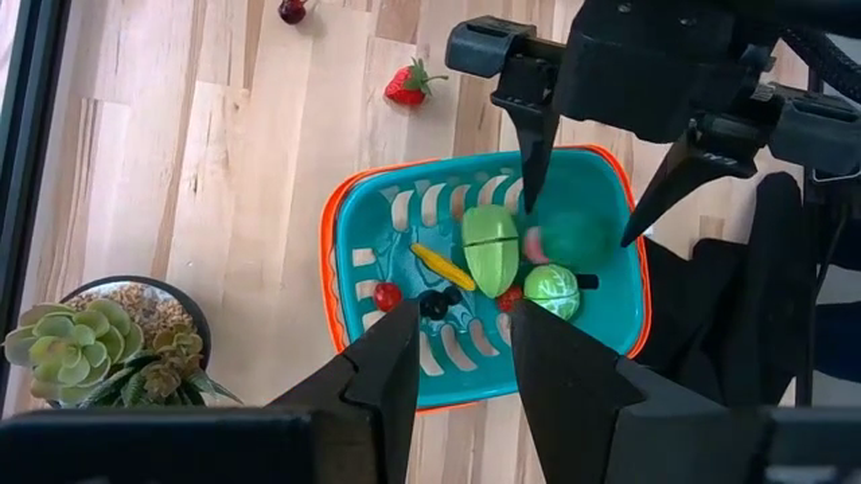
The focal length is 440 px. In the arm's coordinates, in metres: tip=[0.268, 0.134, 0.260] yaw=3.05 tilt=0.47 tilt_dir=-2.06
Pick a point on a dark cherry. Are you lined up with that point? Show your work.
Dark cherry: at (432, 300)
Where the gripper would land: (386, 292)
Error right in the picture ≈ 0.039 m
Error up in the picture ≈ -0.006 m
Picture right, in the arm's axes = (cos(yaw), sin(yaw)) = (cos(3.05), sin(3.05)) = (-0.996, 0.091)
Picture up, in the arm's axes = (-sin(yaw), cos(yaw)) = (-0.091, -0.996)
Move = error right × picture right + error up × picture up = 0.039 × (-0.996, 0.091) + (-0.006) × (-0.091, -0.996) = (-0.038, 0.010) m
Target = tip + move = (0.268, 0.134) + (-0.038, 0.010) = (0.230, 0.144) m
Length of the move = √((-0.038)² + 0.010²) = 0.039 m
Lined up (within 0.02 m)? 0.039 ≥ 0.02, so no
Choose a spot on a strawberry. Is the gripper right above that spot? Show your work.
Strawberry: at (408, 89)
Where the gripper would land: (386, 292)
Error right in the picture ≈ 0.015 m
Error up in the picture ≈ 0.171 m
Picture right, in the arm's axes = (cos(yaw), sin(yaw)) = (cos(3.05), sin(3.05)) = (-0.996, 0.091)
Picture up, in the arm's axes = (-sin(yaw), cos(yaw)) = (-0.091, -0.996)
Move = error right × picture right + error up × picture up = 0.015 × (-0.996, 0.091) + 0.171 × (-0.091, -0.996) = (-0.031, -0.169) m
Target = tip + move = (0.268, 0.134) + (-0.031, -0.169) = (0.237, -0.035) m
Length of the move = √((-0.031)² + (-0.169)²) = 0.172 m
Lined up (within 0.02 m)? 0.172 ≥ 0.02, so no
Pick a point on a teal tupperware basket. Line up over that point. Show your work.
Teal tupperware basket: at (464, 356)
Where the gripper would land: (386, 292)
Error right in the picture ≈ 0.063 m
Error up in the picture ≈ -0.053 m
Picture right, in the arm's axes = (cos(yaw), sin(yaw)) = (cos(3.05), sin(3.05)) = (-0.996, 0.091)
Picture up, in the arm's axes = (-sin(yaw), cos(yaw)) = (-0.091, -0.996)
Move = error right × picture right + error up × picture up = 0.063 × (-0.996, 0.091) + (-0.053) × (-0.091, -0.996) = (-0.058, 0.059) m
Target = tip + move = (0.268, 0.134) + (-0.058, 0.059) = (0.210, 0.193) m
Length of the move = √((-0.058)² + 0.059²) = 0.083 m
Already lined up (within 0.02 m)? 0.083 ≥ 0.02, so no
